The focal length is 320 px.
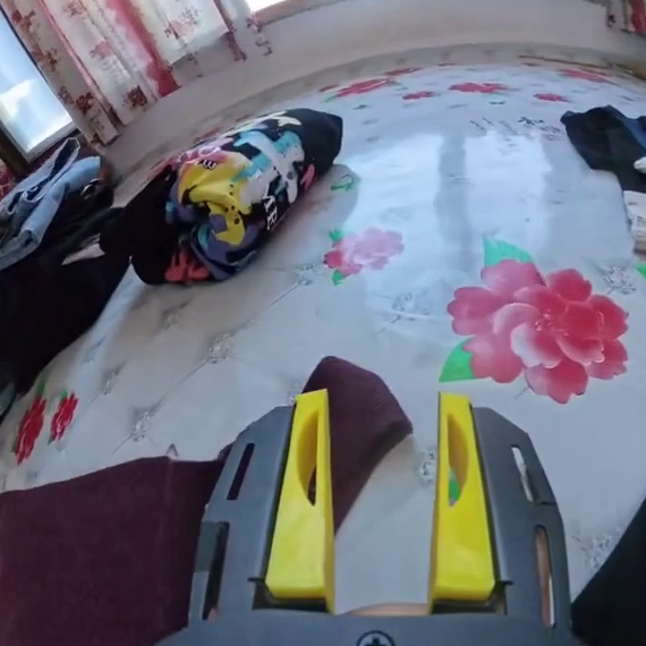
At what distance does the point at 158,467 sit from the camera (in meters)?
0.250

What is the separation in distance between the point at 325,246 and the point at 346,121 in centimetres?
51.7

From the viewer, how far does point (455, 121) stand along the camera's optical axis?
548mm

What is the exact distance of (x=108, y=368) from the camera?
1.365ft

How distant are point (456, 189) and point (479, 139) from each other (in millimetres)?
191

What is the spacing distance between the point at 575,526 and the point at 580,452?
50mm

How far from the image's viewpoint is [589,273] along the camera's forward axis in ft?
0.787

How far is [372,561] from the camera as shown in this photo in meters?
0.159

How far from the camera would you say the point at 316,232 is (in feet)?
1.343

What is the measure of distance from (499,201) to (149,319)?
1.622 feet

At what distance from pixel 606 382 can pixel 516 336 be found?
82 millimetres

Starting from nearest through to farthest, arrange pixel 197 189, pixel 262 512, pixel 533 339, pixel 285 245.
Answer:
1. pixel 262 512
2. pixel 533 339
3. pixel 197 189
4. pixel 285 245

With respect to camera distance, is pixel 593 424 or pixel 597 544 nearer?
pixel 597 544

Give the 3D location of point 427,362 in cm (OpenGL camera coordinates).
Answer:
(8.2, -2.9, -23.9)

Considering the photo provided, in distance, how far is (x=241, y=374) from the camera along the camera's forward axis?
0.988 ft

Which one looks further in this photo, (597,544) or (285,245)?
(285,245)

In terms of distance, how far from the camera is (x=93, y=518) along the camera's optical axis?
24.3 centimetres

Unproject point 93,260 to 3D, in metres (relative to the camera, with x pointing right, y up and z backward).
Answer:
(-0.430, 0.139, -0.525)

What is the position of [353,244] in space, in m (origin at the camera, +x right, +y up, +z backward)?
(0.033, 0.091, -0.368)

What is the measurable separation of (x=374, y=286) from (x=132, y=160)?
1.823m

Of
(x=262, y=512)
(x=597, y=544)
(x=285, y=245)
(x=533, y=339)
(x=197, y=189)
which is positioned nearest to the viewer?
(x=262, y=512)

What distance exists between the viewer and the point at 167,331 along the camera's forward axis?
40.0cm

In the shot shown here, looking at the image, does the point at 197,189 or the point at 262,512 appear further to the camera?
the point at 197,189
